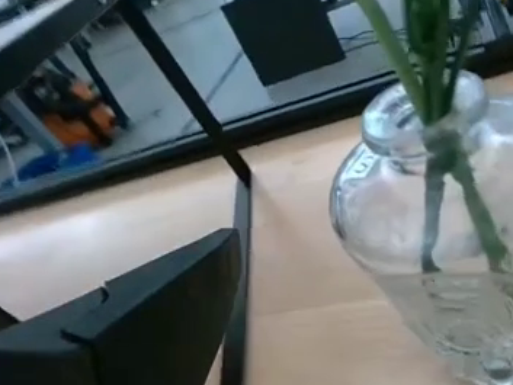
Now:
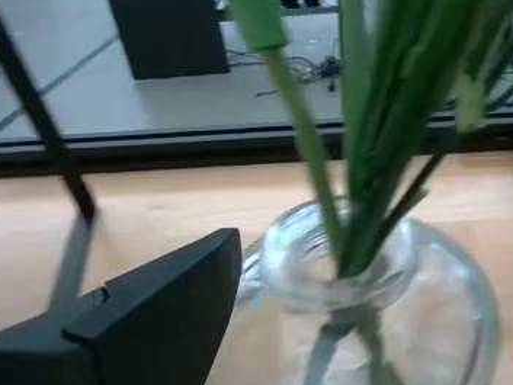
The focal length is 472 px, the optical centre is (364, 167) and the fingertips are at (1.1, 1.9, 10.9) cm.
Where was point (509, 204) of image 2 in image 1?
out of view
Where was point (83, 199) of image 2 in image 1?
[241, 169]
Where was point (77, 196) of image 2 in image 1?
[235, 168]
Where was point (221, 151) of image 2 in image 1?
[340, 107]
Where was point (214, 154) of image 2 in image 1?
[335, 111]
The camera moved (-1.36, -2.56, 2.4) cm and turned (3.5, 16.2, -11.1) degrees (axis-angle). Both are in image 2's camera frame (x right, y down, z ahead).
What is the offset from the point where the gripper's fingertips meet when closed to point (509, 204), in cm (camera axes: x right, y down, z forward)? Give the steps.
In image 1: out of view, so can't triangulate
Depth by eye ≈ 27.1 cm
Right of the camera = (x − centre x) × depth / focal length = (509 − 364) × 27.1 / 472 = 8.3 cm
Down from the camera = (y − centre y) × depth / focal length = (204 − 167) × 27.1 / 472 = 2.1 cm
Offset = (right, down, depth) − fingertips = (8.3, 2.1, 27.1) − (1.1, 1.9, 10.9) = (7.2, 0.2, 16.2) cm
Is that point where the fingertips would close? no
